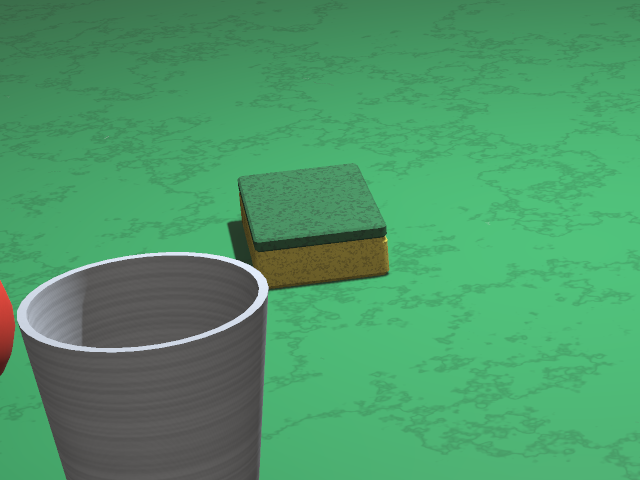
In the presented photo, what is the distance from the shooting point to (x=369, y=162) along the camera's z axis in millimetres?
939

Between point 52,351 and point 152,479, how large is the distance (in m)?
0.051

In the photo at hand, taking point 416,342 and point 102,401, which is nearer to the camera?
point 102,401

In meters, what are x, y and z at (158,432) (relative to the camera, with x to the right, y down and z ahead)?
(-0.049, 0.058, 0.534)

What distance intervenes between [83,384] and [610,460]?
0.641ft

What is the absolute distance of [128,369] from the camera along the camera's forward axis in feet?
1.715

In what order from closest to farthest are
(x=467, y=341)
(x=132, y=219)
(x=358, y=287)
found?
(x=467, y=341) < (x=358, y=287) < (x=132, y=219)

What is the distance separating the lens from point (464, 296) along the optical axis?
0.761 m

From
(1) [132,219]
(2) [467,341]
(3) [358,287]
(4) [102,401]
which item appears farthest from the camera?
(1) [132,219]

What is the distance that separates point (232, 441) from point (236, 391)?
17 mm

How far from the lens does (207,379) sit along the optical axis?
0.532 meters

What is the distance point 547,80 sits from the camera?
1.055 meters

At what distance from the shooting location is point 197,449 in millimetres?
541

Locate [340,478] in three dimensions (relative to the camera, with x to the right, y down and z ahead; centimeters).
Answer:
(0.7, 8.3, 61.9)

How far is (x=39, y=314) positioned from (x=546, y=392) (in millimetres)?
206

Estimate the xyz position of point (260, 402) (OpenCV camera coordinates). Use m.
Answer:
(-0.019, 0.052, 0.562)

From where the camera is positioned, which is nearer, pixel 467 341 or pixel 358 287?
pixel 467 341

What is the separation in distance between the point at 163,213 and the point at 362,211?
0.134 m

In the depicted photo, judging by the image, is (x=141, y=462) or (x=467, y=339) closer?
(x=141, y=462)

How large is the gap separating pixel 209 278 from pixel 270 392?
11.2 cm

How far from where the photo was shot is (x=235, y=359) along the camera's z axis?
538mm

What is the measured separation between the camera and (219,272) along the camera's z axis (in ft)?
1.916

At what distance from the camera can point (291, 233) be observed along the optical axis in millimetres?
780
